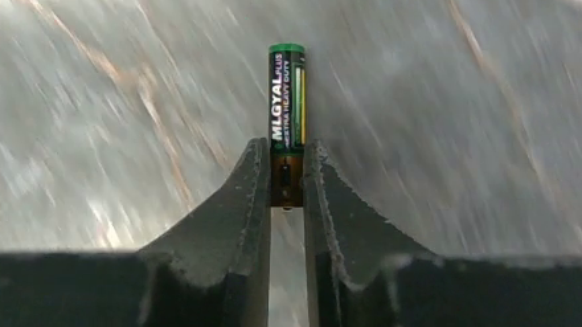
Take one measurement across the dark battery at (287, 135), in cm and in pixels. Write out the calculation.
Real span ≈ 4.4 cm
Opposite edges: (287, 44), (287, 208)
Apparent span = 208 - 44 = 164 px
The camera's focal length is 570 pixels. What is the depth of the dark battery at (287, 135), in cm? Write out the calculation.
Distance = focal length * real span / apparent span = 570 * 4.4 / 164 = 15.3 cm
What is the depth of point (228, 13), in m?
0.158
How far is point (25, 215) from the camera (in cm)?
16.0
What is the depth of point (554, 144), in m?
0.165
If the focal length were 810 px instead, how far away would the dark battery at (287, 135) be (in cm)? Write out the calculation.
Distance = focal length * real span / apparent span = 810 * 4.4 / 164 = 21.7 cm
